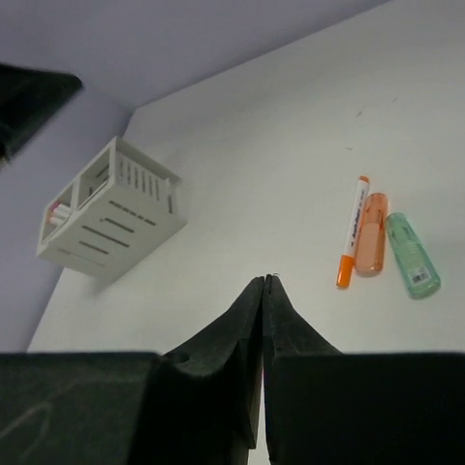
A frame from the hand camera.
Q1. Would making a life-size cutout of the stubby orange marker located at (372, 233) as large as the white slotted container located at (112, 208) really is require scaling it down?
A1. No

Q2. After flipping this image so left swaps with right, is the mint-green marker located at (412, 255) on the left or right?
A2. Left

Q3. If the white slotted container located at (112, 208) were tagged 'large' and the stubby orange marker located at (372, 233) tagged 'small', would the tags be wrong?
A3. No

